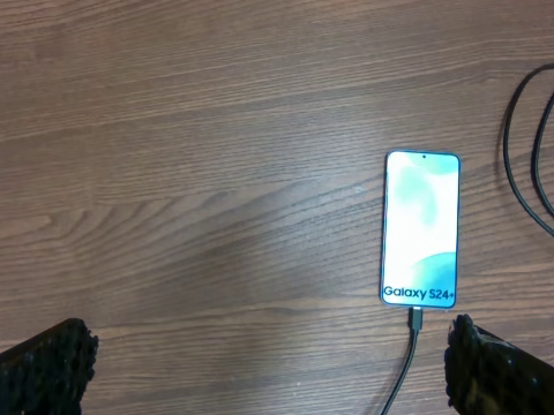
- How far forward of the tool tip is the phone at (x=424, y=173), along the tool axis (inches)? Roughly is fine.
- about 12 inches
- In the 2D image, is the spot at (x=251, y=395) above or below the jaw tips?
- below
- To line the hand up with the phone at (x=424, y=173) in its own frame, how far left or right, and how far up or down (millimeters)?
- right 154 millimeters, down 66 millimeters
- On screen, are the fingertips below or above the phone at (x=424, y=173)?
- below
